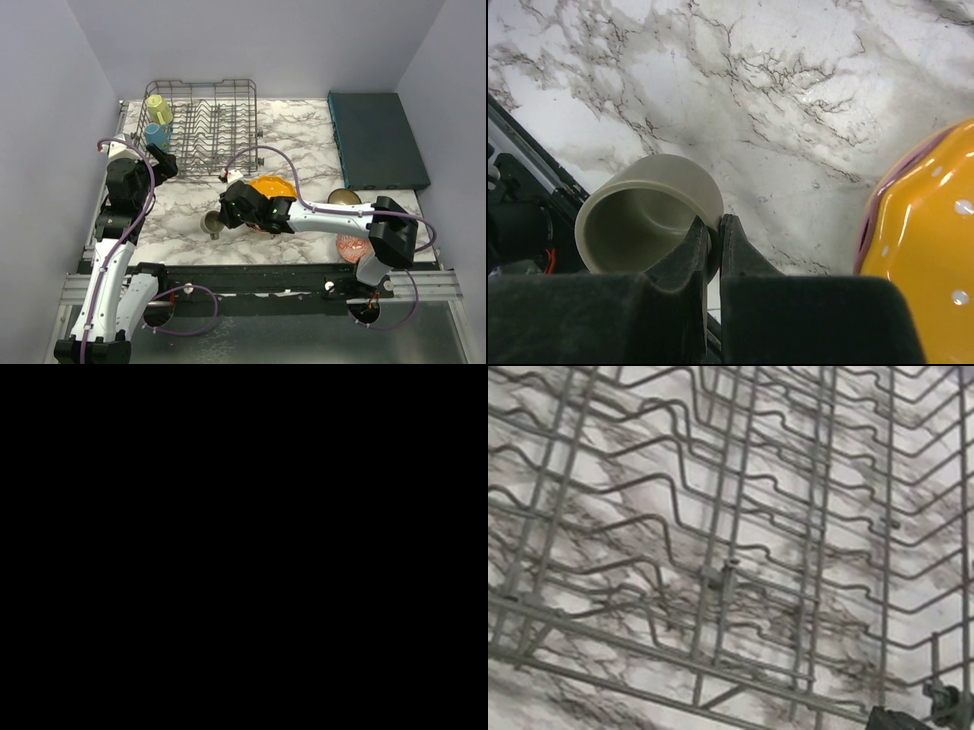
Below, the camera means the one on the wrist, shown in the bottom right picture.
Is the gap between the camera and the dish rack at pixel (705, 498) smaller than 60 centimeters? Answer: yes
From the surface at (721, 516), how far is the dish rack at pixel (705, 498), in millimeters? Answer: They're about 17 millimeters apart.
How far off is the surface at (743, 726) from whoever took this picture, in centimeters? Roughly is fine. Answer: About 44 centimeters.
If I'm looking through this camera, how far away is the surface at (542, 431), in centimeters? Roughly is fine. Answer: Roughly 44 centimeters from the viewpoint.
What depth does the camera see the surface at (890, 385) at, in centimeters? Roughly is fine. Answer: It's 64 centimeters away.
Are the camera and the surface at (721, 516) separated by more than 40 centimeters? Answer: yes
